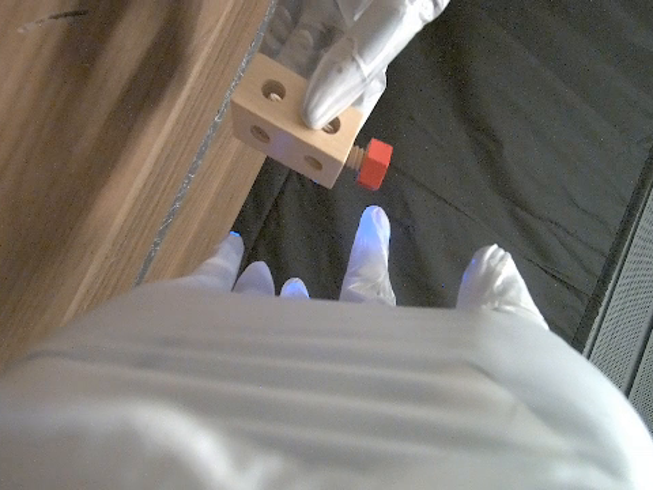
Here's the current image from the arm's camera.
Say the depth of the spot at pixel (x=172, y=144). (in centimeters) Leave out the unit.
28.7
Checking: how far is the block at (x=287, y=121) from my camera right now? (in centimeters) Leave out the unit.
14.9
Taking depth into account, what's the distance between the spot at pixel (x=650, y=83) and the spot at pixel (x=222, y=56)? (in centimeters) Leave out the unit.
100.6
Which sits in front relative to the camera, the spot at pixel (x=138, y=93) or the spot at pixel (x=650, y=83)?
spot at pixel (x=138, y=93)
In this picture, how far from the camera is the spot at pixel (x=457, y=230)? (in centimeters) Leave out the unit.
65.7
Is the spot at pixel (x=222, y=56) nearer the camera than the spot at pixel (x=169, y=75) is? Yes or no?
No.
